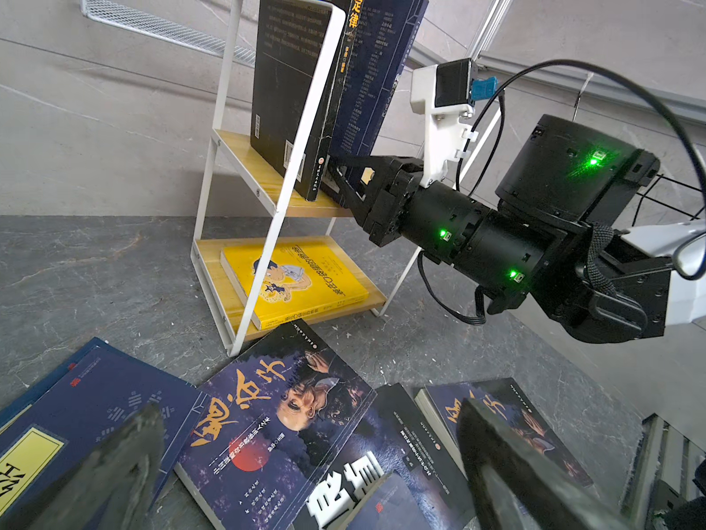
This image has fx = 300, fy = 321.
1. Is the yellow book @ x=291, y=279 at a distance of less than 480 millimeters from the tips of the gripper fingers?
Yes.
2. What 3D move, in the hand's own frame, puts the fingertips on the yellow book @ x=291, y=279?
Left by 30 millimeters / down by 154 millimeters / forward by 334 millimeters.
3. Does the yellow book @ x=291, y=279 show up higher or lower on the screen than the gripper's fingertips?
Higher.
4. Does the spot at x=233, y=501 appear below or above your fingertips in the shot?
Below.
